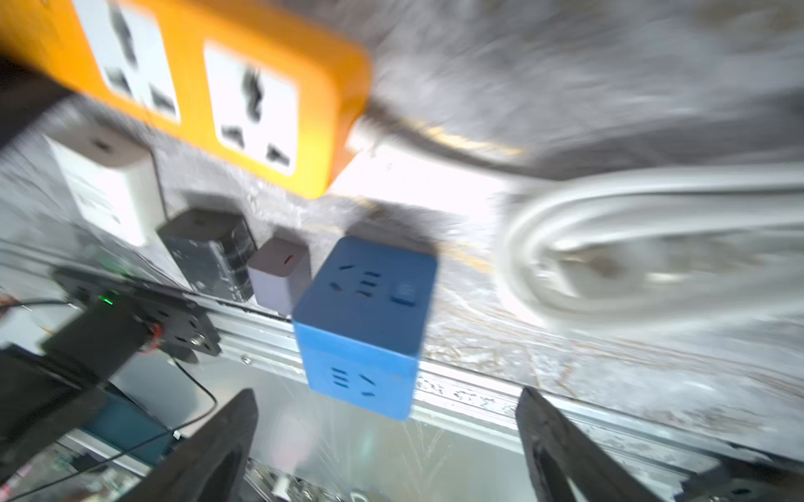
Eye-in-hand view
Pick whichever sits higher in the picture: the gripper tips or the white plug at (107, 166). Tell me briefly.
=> In the picture, the white plug at (107, 166) appears higher than the gripper tips.
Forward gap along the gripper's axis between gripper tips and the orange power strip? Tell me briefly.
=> I'd say 4.5 centimetres.
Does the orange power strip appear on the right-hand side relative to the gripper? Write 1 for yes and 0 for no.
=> 0
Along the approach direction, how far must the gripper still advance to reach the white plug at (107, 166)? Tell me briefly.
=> About 9.5 centimetres, forward only.
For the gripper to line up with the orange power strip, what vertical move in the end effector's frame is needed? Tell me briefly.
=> You need 9.5 centimetres up.
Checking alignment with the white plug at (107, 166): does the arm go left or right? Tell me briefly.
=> Should be left.
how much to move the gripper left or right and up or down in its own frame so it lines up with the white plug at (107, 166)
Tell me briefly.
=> It's 16.0 centimetres left and 5.6 centimetres up.
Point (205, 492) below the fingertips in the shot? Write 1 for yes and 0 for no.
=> 1.
